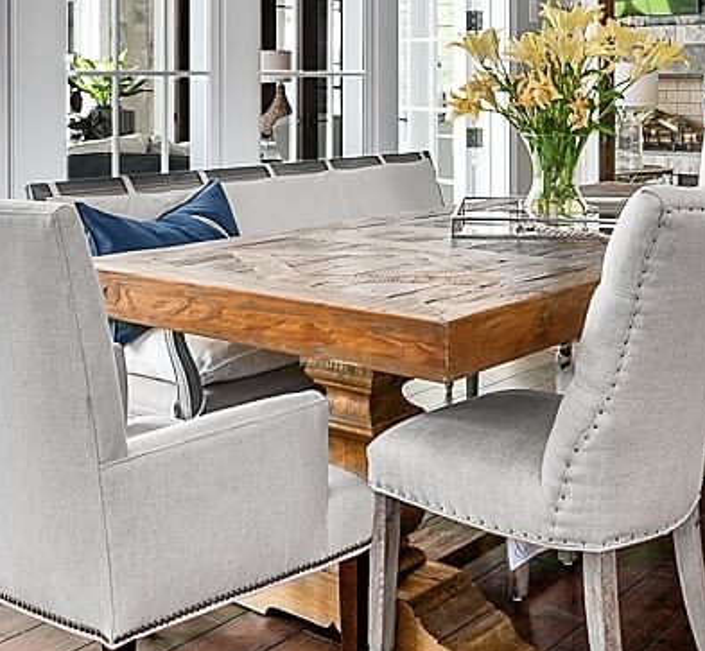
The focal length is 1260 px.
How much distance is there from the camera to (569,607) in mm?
2705

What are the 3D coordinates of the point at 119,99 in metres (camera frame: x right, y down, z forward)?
(-0.78, -0.75, 4.21)

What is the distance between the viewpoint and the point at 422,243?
287cm

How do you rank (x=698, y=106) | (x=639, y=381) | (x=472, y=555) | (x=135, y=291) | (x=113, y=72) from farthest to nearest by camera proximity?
(x=698, y=106)
(x=113, y=72)
(x=472, y=555)
(x=135, y=291)
(x=639, y=381)

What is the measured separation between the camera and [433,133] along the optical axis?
20.3 ft

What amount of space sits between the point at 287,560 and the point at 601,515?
20.0 inches

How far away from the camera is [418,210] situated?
442 cm

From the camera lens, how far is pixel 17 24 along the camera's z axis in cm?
381

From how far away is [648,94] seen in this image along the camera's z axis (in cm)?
633

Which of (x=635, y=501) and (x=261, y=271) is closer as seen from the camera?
(x=635, y=501)

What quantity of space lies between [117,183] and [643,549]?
5.39 ft

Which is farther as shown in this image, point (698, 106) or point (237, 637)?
point (698, 106)

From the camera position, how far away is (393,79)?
532 centimetres

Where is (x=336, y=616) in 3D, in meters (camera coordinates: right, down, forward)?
(-0.03, 0.58, 2.56)

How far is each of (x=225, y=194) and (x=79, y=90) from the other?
2.63ft

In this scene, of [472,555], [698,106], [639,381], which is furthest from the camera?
[698,106]

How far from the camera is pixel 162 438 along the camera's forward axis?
179 centimetres

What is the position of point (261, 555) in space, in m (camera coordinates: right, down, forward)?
(-0.13, 0.34, 1.89)

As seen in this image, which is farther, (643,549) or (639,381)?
(643,549)

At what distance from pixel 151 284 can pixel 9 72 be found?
1.72m

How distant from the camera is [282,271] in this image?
2433 mm

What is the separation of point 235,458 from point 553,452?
1.73 feet

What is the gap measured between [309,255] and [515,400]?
0.55 m
